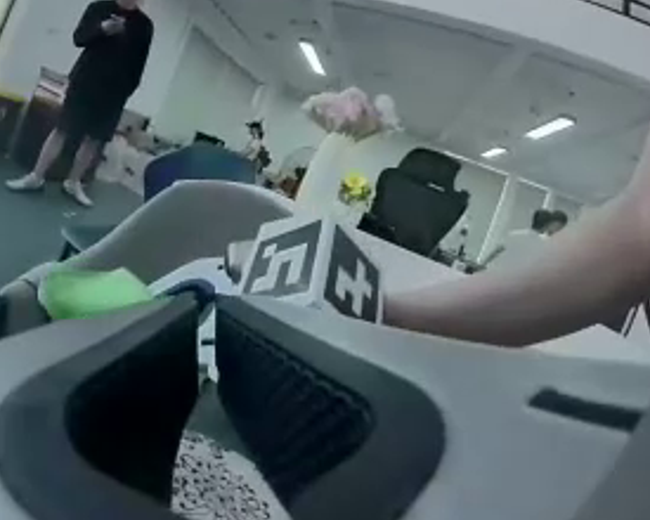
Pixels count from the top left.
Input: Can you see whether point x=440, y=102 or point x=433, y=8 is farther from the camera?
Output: point x=440, y=102
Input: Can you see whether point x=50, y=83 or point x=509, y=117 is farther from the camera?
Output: point x=509, y=117
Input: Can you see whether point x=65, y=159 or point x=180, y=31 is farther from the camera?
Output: point x=180, y=31
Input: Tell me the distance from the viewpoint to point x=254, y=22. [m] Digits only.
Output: 3.84
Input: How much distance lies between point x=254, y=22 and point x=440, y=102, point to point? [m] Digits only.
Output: 2.71
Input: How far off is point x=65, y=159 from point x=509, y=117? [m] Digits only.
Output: 4.86
